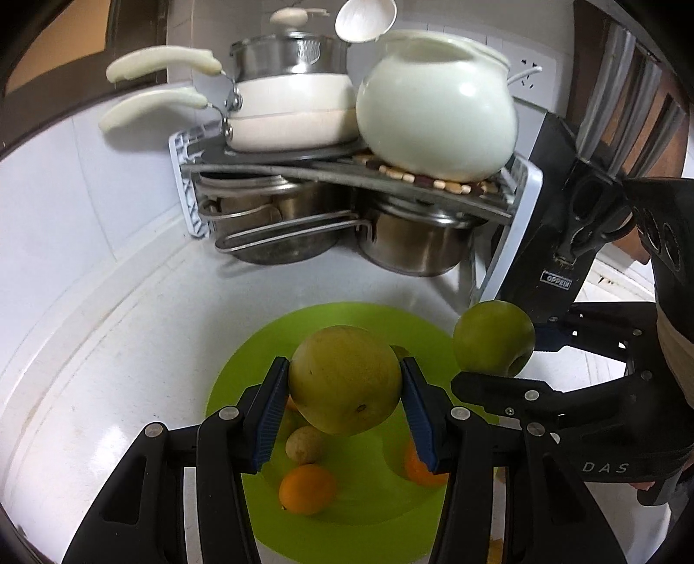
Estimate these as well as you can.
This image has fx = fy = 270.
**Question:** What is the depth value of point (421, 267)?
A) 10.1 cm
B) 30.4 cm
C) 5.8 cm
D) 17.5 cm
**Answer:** B)

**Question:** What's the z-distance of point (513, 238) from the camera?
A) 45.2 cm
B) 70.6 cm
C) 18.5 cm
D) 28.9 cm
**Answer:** C)

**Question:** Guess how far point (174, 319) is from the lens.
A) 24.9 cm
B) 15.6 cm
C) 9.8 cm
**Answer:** A)

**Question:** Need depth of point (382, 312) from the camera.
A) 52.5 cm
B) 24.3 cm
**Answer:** B)

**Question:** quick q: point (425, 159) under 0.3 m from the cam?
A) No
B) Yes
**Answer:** B)

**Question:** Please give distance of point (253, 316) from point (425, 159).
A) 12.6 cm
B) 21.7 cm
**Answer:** B)

